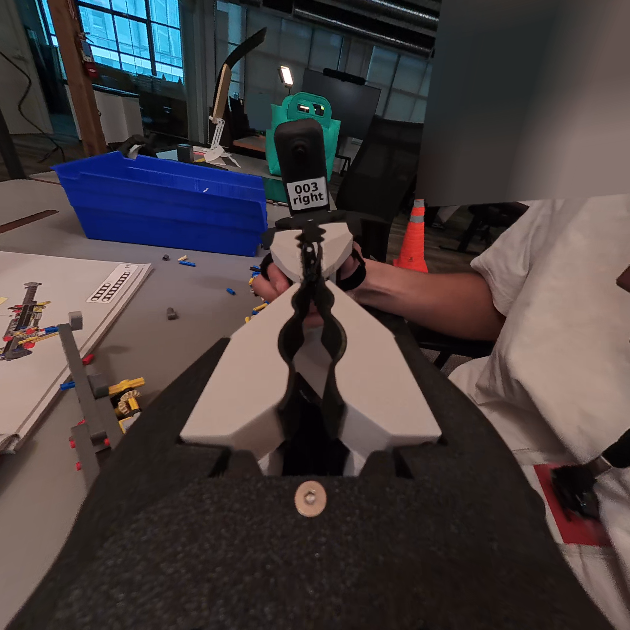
Judging by depth only, is the bin at [163, 201] nearer to the viewer than the traffic cone at [412, 238]? Yes
Depth estimate for point [534, 322], please. I need it in cm. 24.7
Relative to the camera, is point [36, 43] nearer than point [228, 1]? Yes
the depth at point [25, 350] in cm? 23.5
Can you tell how far point [78, 332] is from the camera in cm? 26.3
What's the z-distance of point [33, 406] from the camera in cm? 19.9
How long would a straight line from the traffic cone at [412, 238] to the bin at [163, 201] be in cm? 212.2
